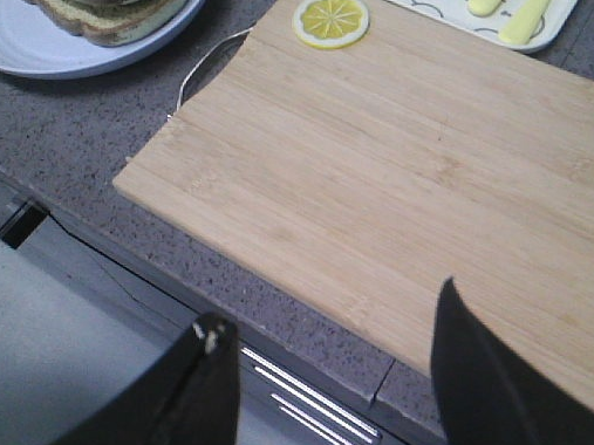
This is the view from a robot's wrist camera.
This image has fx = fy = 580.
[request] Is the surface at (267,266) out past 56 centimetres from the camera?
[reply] No.
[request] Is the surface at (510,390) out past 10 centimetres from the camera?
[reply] No.
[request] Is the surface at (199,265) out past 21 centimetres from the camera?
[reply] Yes.
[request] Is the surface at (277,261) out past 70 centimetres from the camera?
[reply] No.
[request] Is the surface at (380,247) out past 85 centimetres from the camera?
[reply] No.
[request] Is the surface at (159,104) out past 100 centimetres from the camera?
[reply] No.
